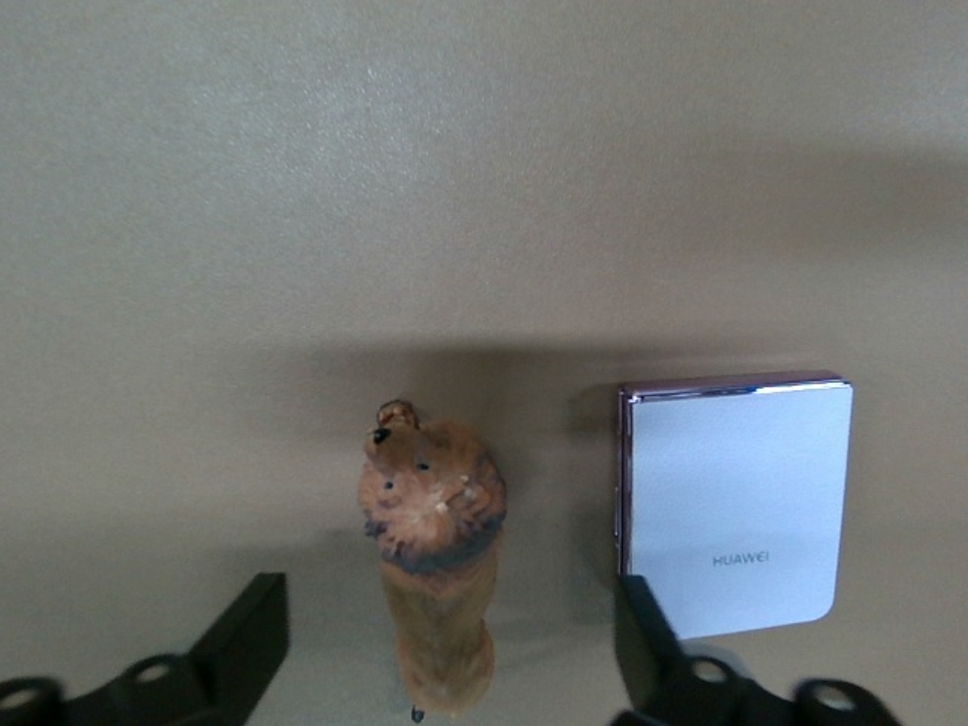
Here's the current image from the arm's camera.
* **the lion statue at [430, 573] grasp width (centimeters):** 3.4
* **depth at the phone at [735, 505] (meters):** 0.191
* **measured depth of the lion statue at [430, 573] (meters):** 0.155
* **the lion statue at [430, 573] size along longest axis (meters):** 0.096
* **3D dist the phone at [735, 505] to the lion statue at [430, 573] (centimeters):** 10.3
